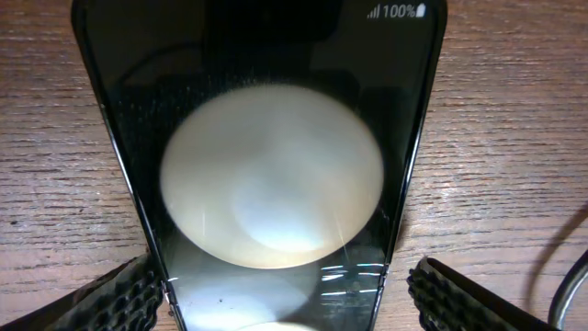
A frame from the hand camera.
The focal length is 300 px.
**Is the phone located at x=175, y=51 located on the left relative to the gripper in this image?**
yes

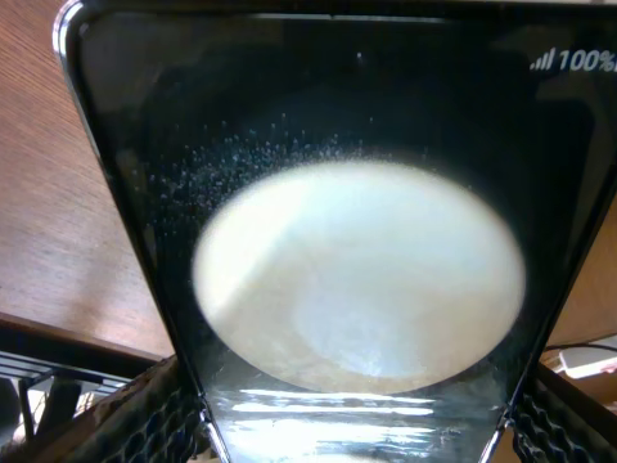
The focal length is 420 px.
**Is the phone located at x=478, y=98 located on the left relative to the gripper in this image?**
no

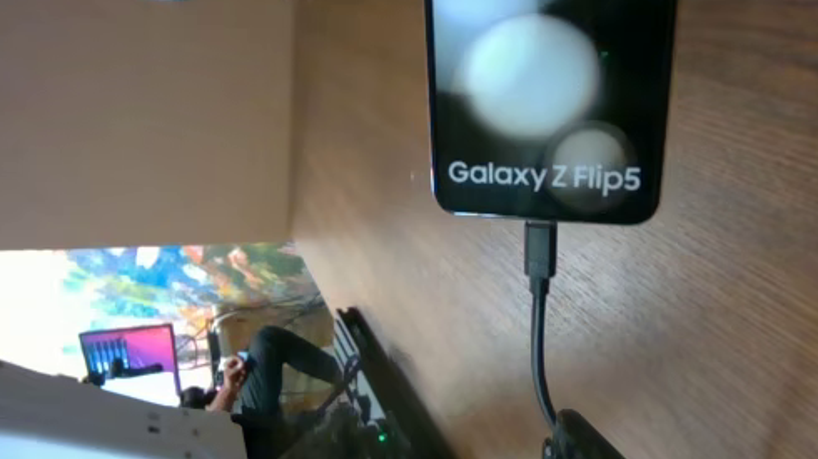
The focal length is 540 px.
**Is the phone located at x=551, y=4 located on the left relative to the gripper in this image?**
no

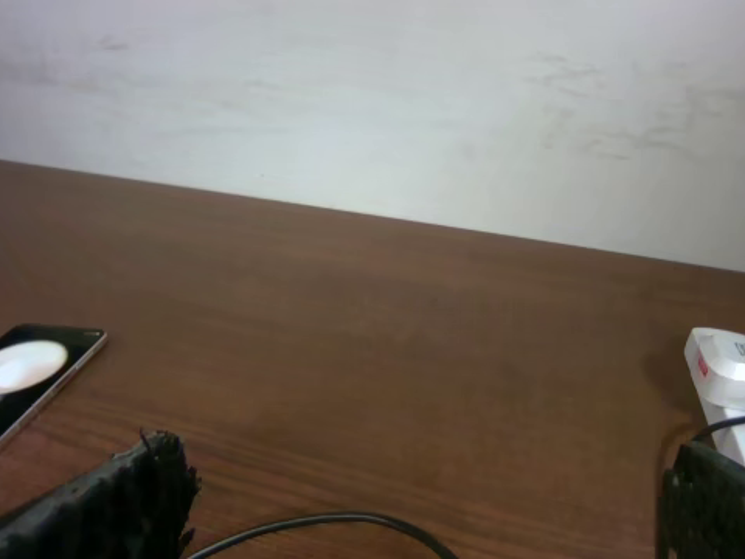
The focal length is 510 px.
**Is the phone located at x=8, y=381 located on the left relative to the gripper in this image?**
yes

